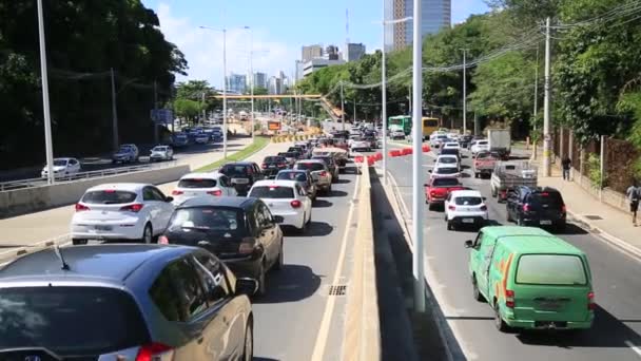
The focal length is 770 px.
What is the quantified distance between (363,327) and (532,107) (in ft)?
222

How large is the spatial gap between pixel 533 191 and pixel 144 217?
49.6 feet

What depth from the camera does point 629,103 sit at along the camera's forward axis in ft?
97.0

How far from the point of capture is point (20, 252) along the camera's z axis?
61.4 feet

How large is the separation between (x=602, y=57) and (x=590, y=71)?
2.26 m

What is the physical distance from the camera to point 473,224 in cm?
2702

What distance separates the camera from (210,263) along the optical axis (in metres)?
7.28

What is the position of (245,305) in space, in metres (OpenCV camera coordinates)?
(-0.77, 1.27, 7.81)

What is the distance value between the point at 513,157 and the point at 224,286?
211 ft

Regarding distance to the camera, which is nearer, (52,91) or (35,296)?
(35,296)

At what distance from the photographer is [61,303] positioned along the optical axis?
509cm

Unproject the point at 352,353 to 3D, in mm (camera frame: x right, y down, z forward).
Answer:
(316, 1695, 7547)

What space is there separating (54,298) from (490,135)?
6298cm

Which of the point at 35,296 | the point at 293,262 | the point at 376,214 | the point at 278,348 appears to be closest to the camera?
the point at 35,296

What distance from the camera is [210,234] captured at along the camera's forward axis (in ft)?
42.4

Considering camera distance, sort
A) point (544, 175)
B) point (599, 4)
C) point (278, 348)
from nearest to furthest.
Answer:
point (278, 348) → point (599, 4) → point (544, 175)

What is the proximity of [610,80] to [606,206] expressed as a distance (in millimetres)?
7773

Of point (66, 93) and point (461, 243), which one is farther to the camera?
point (66, 93)

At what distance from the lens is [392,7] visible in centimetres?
4241

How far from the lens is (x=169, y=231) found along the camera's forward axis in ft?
43.4

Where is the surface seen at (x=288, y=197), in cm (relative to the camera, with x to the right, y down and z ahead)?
(-94, 51, 2253)

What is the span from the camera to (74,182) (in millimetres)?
33500

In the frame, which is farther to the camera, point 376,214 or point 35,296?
point 376,214
